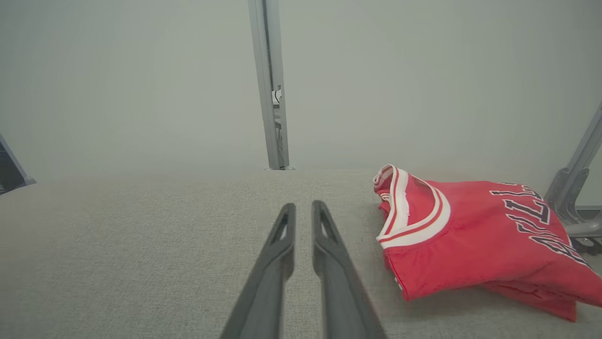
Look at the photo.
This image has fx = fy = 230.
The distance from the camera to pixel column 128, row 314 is 0.222 m.
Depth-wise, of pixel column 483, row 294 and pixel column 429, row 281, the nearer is pixel column 429, row 281.
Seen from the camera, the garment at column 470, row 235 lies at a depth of 0.229 m.
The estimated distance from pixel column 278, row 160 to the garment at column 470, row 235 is 0.641 m.
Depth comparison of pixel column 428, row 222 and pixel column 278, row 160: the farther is pixel column 278, row 160.
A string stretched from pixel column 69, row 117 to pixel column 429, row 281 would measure 1.094 m.
